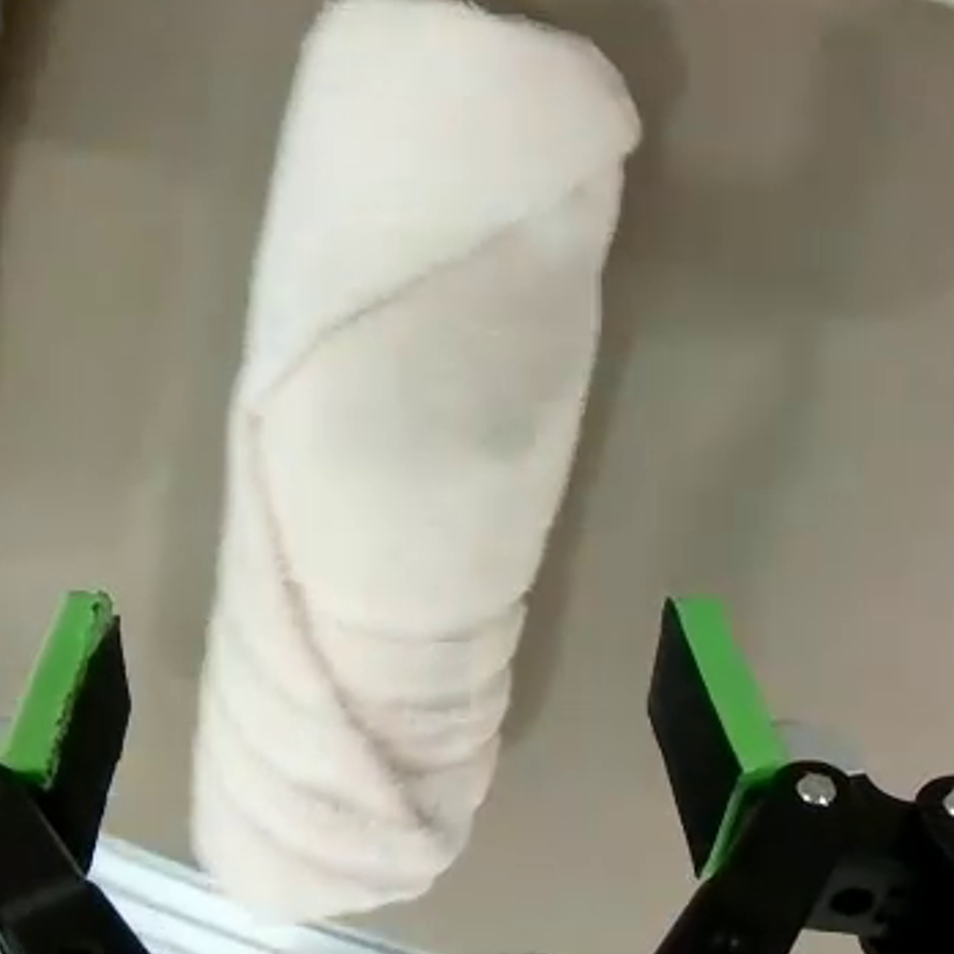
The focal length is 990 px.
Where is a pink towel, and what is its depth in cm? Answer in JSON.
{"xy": [414, 482], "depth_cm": 19.9}
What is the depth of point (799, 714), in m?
0.252
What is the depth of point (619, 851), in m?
0.272
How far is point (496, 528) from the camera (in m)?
0.207
